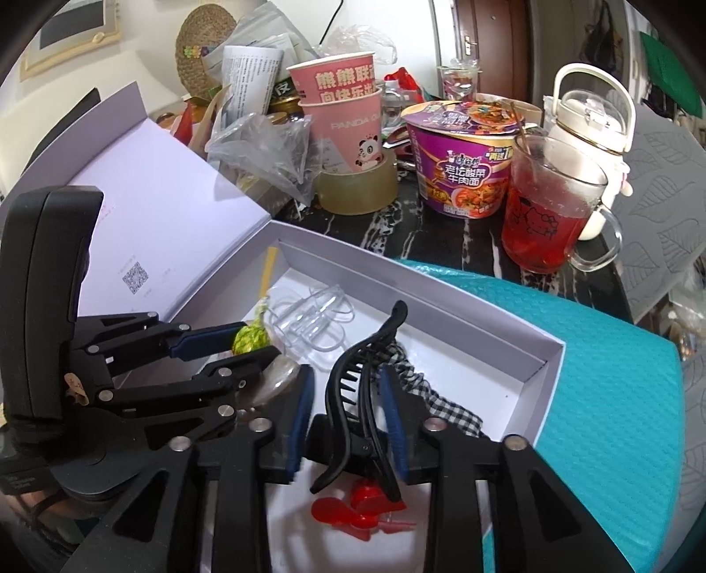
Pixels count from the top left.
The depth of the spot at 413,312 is 17.0 cm.
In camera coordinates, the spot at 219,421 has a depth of 9.2 cm.
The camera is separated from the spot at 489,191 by 22.9 cm.
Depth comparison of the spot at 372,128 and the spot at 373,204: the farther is the spot at 373,204.
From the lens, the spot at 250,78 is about 25.3 cm away.
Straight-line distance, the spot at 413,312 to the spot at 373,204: 16.6 cm.
